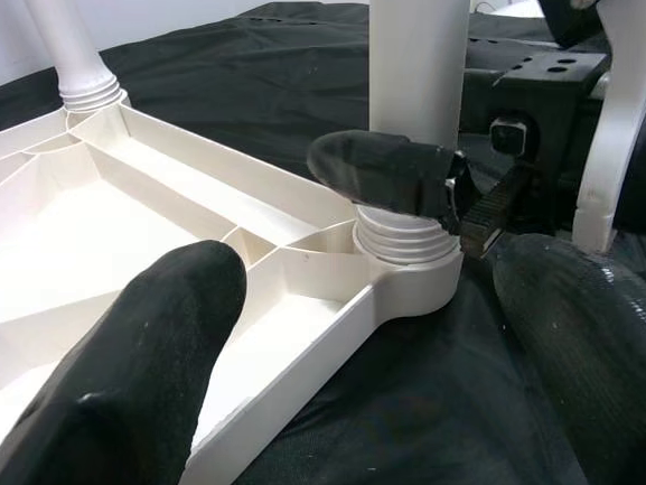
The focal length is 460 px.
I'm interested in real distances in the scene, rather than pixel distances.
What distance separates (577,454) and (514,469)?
0.381 feet

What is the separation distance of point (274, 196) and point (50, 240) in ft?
0.486

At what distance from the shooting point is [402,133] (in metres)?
0.178

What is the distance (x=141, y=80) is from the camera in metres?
0.511

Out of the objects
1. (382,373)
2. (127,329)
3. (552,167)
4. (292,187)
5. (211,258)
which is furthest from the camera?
(292,187)

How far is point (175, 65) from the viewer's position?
0.535 meters

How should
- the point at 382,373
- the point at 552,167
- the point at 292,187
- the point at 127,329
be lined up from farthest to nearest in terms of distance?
the point at 292,187 → the point at 382,373 → the point at 552,167 → the point at 127,329

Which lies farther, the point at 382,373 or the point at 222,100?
the point at 222,100

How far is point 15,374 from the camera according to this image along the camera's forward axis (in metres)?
0.206

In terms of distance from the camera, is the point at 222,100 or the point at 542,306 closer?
the point at 542,306

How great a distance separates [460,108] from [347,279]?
0.094 meters

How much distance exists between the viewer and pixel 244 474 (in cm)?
18.0

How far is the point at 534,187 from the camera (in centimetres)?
15.3

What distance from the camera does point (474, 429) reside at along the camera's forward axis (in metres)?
0.187

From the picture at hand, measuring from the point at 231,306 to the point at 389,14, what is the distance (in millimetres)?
121

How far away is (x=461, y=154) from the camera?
0.148 m

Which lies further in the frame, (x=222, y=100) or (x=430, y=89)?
(x=222, y=100)

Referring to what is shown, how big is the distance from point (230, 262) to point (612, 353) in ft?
0.222

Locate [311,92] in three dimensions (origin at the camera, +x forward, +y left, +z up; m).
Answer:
(0.445, 0.011, 0.146)

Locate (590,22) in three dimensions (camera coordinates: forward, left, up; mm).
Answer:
(121, -72, 59)

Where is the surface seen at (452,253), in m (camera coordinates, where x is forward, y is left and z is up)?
(0.206, -0.059, -0.005)

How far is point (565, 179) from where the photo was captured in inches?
5.67

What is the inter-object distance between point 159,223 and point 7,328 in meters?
0.115
